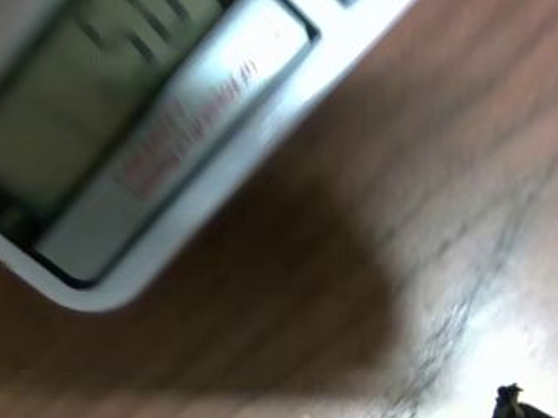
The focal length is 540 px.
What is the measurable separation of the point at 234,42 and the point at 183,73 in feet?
0.035

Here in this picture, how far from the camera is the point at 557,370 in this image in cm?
12.8

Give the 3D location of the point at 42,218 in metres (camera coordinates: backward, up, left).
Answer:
(-0.100, -0.002, 0.046)

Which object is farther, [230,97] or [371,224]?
[371,224]

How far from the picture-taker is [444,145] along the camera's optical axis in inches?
4.71

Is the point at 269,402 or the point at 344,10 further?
the point at 269,402

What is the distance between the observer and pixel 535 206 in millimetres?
122

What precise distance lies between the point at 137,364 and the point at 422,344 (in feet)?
0.220

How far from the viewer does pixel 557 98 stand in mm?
119

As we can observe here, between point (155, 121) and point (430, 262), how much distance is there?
0.222 ft

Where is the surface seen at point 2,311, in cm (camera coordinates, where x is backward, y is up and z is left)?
(-12.1, -2.4, 6.5)

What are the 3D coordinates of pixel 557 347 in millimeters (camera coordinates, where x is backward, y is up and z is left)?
(-127, -32, -64)

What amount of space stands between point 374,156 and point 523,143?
1.25 inches

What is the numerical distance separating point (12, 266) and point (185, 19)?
0.058m

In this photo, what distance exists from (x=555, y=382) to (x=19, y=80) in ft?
0.434

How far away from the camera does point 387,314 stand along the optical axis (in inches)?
4.90

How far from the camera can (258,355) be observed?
0.125m

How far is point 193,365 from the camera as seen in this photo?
0.409ft

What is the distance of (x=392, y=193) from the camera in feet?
0.396

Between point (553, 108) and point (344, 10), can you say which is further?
point (553, 108)

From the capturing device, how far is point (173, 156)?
0.331 ft
